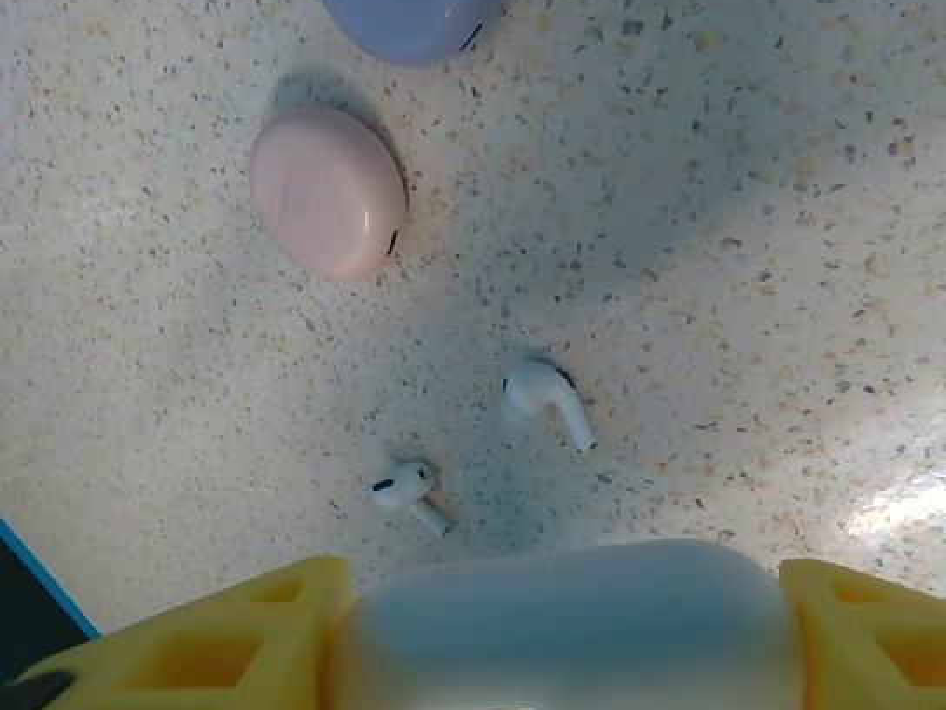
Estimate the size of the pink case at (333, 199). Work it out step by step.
True size ≈ 4.8 cm
Opposite edges: (276, 117), (380, 265)
Size in the image = √((380 − 276)² + (265 − 117)²) = 181 px
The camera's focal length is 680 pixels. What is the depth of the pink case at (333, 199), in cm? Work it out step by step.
Distance from the camera = focal length × true size ÷ size in the image = 680 × 4.8 ÷ 181 = 18.0 cm
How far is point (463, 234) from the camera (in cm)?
19.2
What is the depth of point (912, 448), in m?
0.156
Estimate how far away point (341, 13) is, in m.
0.157
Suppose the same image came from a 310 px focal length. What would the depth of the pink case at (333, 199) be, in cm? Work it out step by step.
Distance from the camera = focal length × true size ÷ size in the image = 310 × 4.8 ÷ 181 = 8.2 cm
